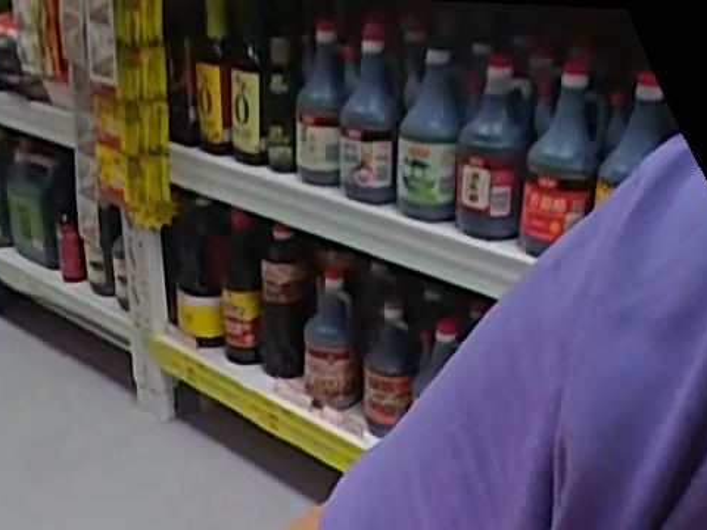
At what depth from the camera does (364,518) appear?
308 millimetres

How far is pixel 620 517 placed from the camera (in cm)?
22.0

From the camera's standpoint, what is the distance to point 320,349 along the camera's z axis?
4.727 feet

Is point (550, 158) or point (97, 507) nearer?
point (550, 158)

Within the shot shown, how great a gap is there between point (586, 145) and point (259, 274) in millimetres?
634

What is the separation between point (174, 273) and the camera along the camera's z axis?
163.9 cm

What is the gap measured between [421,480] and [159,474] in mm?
1434

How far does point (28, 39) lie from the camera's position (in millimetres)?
1580

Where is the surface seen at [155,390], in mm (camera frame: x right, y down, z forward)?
(-354, 225, 1692)

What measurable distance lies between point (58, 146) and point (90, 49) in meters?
0.572

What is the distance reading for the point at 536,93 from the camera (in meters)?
1.125

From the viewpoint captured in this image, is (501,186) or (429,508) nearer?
(429,508)

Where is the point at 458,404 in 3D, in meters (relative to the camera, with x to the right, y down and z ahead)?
(0.031, 0.041, 0.281)

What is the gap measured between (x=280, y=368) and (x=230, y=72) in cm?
47.6

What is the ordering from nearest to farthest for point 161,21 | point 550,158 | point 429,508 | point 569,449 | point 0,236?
point 569,449, point 429,508, point 550,158, point 161,21, point 0,236

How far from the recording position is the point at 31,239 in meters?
1.921

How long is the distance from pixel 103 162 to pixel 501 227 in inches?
28.38

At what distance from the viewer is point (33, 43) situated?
1580 mm

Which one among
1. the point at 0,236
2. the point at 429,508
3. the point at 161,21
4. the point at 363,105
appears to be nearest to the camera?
the point at 429,508

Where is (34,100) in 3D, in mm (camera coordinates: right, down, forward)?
(-626, -322, 1854)

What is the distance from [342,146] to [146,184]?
1.406 ft

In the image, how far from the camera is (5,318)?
1948 mm

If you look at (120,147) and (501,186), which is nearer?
(501,186)
